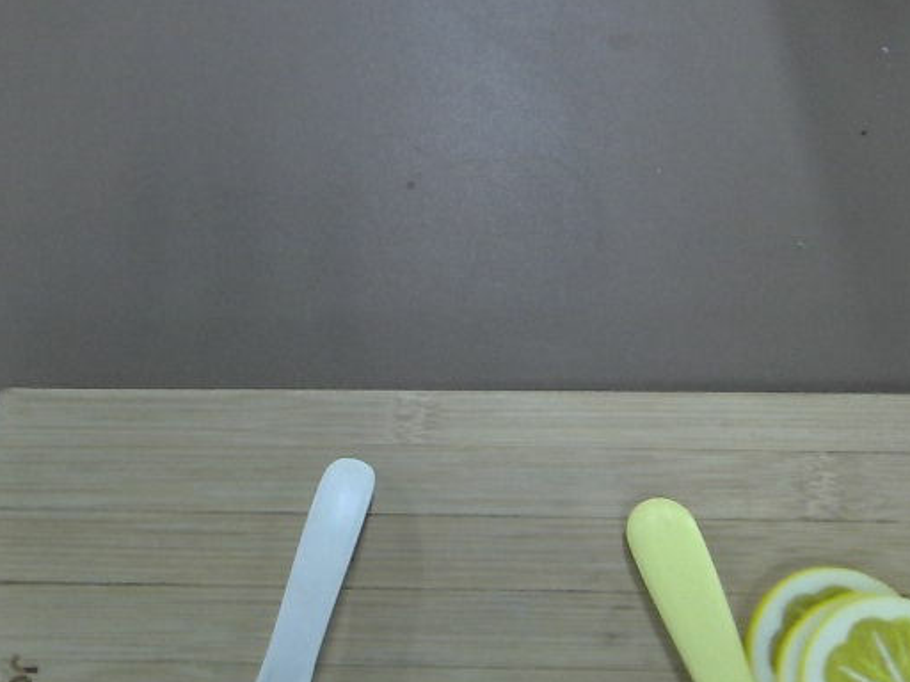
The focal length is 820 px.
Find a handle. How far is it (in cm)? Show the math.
Position in the image: (667, 544)
Edges: (664, 625), (725, 599)
Span in the image = √((725 - 664)² + (625 - 599)²) = 66 px
Actual span ≈ 2.0 cm
Depth = focal length · actual span / span in the image = 820 · 2.0 / 66 = 24.8 cm
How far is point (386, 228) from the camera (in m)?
0.321
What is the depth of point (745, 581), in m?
0.257
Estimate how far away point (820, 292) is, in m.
0.309
